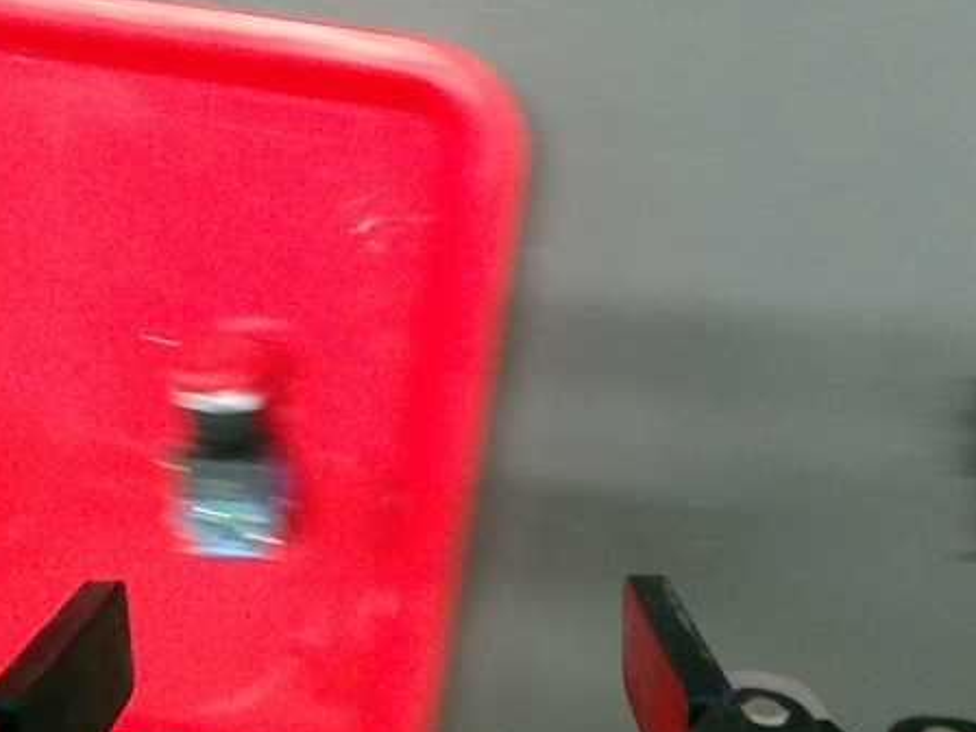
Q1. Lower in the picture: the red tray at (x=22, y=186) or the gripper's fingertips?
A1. The gripper's fingertips.

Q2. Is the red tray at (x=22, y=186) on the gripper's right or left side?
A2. Left.

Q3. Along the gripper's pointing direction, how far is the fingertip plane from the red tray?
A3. 157 millimeters.

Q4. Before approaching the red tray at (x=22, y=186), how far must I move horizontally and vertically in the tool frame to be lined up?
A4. 143 millimeters to the left, 96 millimeters up.

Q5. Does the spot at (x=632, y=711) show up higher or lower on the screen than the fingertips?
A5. Lower.

